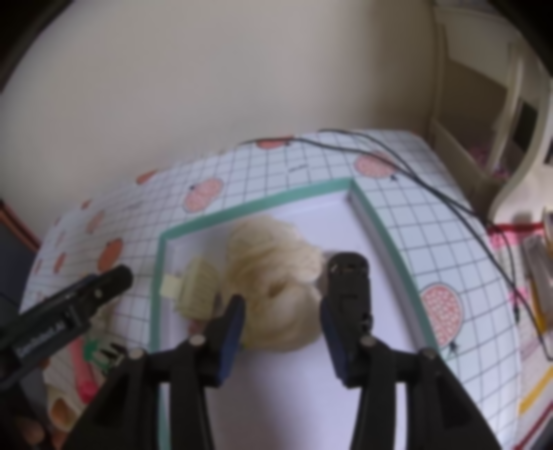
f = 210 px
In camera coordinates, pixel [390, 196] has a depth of 23.0 cm.
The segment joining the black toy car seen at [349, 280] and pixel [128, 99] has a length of 53.2 cm.
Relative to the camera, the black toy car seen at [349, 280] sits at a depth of 15.8 cm.
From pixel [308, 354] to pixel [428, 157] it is 33.0 cm.
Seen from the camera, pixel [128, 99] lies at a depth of 29.1 cm.
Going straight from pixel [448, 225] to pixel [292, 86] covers 34.7 cm.
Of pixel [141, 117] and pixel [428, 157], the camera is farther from pixel [141, 117].
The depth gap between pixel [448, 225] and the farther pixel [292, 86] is 12.6 cm.
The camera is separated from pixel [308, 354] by 15.5 cm.
